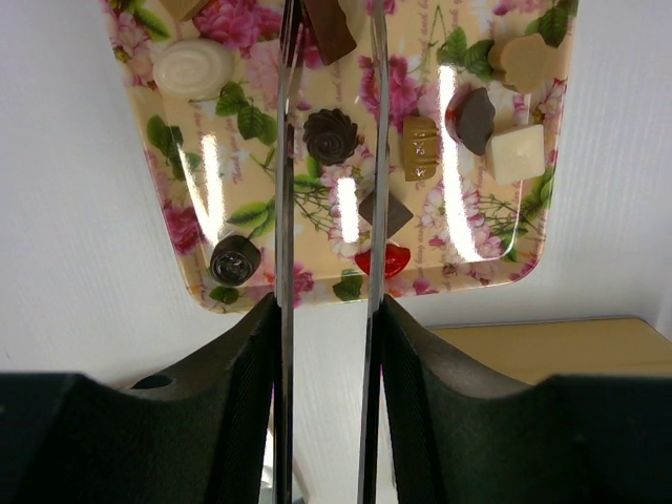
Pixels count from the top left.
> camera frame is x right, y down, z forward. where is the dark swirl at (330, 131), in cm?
[-0.3, -6.0, 20.2]
